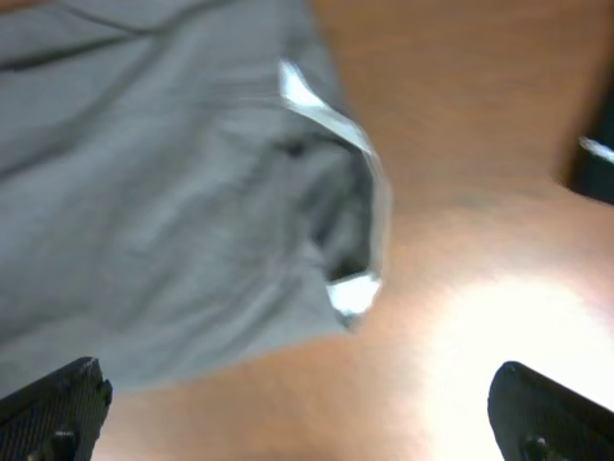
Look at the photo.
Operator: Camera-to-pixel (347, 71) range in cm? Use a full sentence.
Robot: In camera coordinates, pixel (347, 71) has a depth of 32.5 cm.
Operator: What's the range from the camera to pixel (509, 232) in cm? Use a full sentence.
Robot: The distance from the camera to pixel (509, 232) is 34.2 cm.
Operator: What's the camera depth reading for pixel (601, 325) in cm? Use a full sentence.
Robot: The image puts pixel (601, 325) at a depth of 35.3 cm.
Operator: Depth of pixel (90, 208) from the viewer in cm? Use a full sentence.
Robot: From the lens, pixel (90, 208) is about 33.8 cm away.
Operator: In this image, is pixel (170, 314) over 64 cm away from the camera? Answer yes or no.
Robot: no
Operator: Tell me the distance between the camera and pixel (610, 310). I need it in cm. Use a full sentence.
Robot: From the viewpoint of this photo, pixel (610, 310) is 35.2 cm away.
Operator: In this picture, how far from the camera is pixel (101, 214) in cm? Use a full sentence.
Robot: The camera depth at pixel (101, 214) is 33.7 cm.
